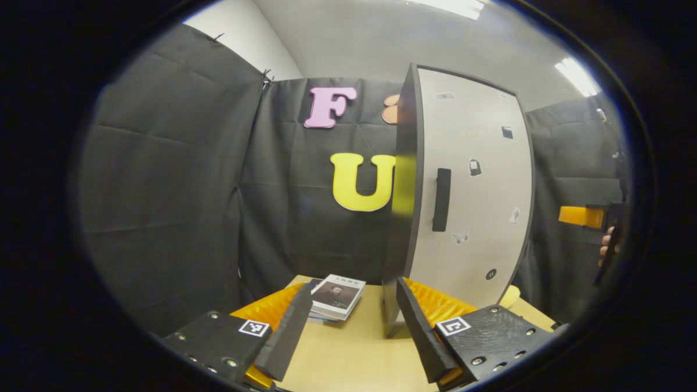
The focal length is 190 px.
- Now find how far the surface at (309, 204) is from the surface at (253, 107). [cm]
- approx. 79.1 cm
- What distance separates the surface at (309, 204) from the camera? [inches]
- approx. 37.8 in
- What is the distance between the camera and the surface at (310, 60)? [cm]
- approx. 239.4 cm
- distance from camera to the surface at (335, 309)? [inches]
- approx. 20.3 in
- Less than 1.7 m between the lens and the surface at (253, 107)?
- yes
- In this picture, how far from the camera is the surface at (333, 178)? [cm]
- approx. 96.7 cm
